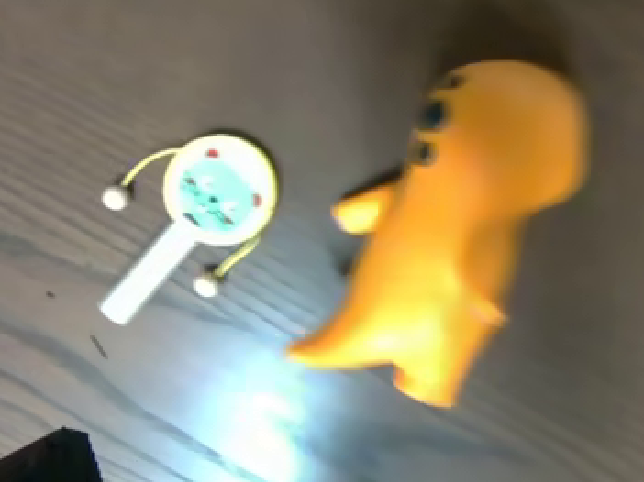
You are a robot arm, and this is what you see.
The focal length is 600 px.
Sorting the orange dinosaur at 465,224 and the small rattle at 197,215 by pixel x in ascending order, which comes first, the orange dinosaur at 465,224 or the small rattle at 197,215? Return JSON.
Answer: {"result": "the small rattle"}
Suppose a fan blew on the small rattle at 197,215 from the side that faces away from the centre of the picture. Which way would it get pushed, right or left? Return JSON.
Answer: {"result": "right"}
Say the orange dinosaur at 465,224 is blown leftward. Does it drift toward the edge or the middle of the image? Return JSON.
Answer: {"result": "the middle"}
